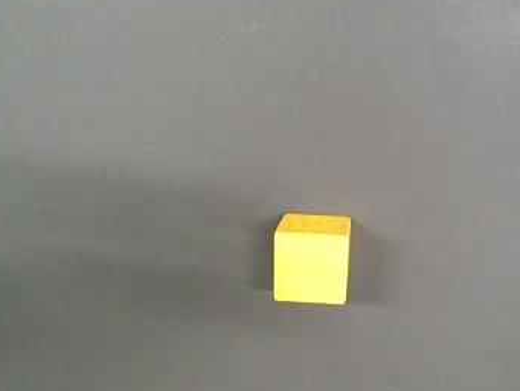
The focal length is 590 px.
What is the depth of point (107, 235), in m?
0.454
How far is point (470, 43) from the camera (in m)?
0.403
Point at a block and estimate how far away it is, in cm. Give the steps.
Position in the image: (313, 258)
Edges: (272, 259), (349, 259)
Size in the image = 349 - 272 = 77 px
Actual size ≈ 5.3 cm
Depth = focal length · actual size / size in the image = 590 · 5.3 / 77 = 40.6 cm
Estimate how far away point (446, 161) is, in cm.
42.6
